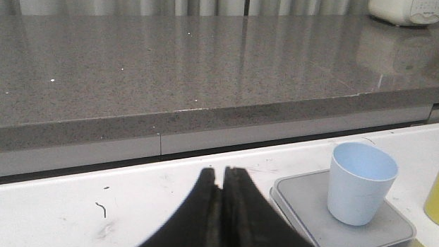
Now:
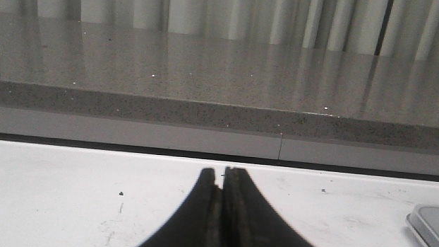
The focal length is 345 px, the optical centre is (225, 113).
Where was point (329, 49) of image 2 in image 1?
[201, 14]
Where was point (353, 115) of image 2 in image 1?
[221, 103]
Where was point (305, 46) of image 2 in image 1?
[178, 14]
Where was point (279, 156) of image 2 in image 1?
[161, 152]
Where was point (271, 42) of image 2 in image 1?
[142, 14]
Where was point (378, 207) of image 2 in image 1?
hidden
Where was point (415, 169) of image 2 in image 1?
[278, 137]
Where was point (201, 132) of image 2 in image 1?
[75, 149]
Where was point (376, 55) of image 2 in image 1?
[245, 16]
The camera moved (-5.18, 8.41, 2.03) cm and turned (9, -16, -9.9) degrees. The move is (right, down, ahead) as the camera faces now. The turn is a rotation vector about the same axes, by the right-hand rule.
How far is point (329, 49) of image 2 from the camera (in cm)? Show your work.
In image 1: (201, 14)
Lens distortion: small
Corrected for the turn = (201, 14) rotated by (-9, 16, 9.9) degrees = (310, 75)
Parallax in y = 75 - 49 = 26 px
Pixels from centre = 75 - 113 = -38 px
Depth = (focal length × move down - pixels from centre × move ahead) / parallax = (345 × 8.41 - (-38) × 2.03) / 26 = (2901.45 - (-77.14)) / 26 = 2978.59 / 26 = 114.6 cm
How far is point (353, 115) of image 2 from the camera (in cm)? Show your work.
In image 1: (221, 103)
Lens distortion: small
Corrected for the turn = (221, 103) rotated by (-9, 16, 9.9) degrees = (317, 166)
Parallax in y = 166 - 115 = 51 px
Pixels from centre = 166 - 113 = 53 px
Depth = (focal length × move down - pixels from centre × move ahead) / parallax = (345 × 8.41 - 53 × 2.03) / 51 = (2901.45 - 107.59) / 51 = 2793.86 / 51 = 54.8 cm
